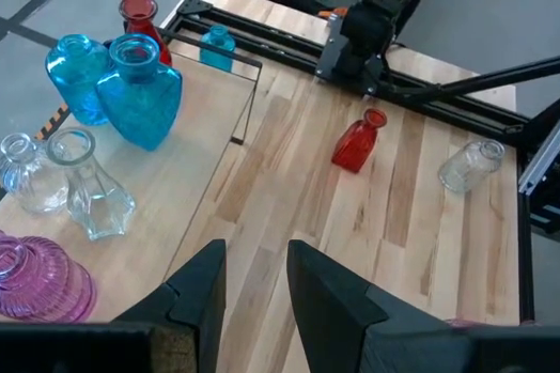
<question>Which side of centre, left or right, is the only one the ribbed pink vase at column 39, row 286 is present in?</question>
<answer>Left</answer>
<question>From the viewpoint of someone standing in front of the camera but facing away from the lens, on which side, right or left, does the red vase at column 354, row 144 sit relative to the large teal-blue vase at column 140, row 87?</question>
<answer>Right</answer>
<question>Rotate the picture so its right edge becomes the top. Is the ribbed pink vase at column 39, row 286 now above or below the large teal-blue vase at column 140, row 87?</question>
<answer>Below</answer>
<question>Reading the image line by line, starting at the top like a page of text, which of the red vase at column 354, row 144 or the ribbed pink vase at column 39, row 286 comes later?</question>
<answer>The ribbed pink vase</answer>
